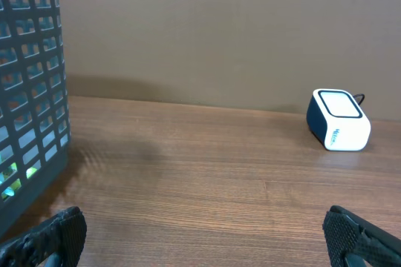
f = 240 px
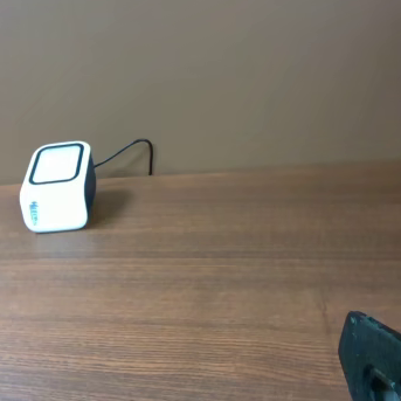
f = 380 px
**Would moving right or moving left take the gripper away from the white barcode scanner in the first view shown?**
left

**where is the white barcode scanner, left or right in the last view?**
left

